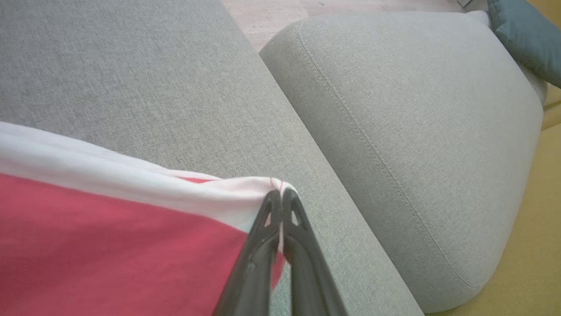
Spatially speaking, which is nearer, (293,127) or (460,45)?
(293,127)

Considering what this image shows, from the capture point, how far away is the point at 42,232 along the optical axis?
10.8cm

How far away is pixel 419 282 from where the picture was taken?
1.077 ft

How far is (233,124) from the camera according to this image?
0.649ft

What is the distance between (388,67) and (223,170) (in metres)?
0.355

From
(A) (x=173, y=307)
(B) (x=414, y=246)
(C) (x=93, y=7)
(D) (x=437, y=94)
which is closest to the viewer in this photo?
(A) (x=173, y=307)

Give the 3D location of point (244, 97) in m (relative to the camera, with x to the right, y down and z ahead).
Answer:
(-0.034, -0.056, 0.220)

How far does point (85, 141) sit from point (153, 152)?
39mm

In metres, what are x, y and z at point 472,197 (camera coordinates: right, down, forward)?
(0.304, 0.062, 0.351)

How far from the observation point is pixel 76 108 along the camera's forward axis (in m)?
0.146

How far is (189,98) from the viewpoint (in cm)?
19.0

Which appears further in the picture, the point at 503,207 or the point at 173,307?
the point at 503,207

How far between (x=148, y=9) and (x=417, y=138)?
1.229 feet

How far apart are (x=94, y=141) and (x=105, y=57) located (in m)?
0.075

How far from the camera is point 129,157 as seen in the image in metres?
0.146

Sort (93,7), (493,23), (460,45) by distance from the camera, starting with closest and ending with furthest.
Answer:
(93,7) < (460,45) < (493,23)

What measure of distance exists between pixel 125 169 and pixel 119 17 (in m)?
0.153

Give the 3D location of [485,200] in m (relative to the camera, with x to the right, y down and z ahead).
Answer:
(0.338, 0.070, 0.364)

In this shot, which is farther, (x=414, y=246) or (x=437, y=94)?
(x=437, y=94)

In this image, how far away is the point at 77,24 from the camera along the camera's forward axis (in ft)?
0.581

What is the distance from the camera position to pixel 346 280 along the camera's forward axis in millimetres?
175

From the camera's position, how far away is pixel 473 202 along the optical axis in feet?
1.141

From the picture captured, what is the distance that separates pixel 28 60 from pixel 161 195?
0.135m
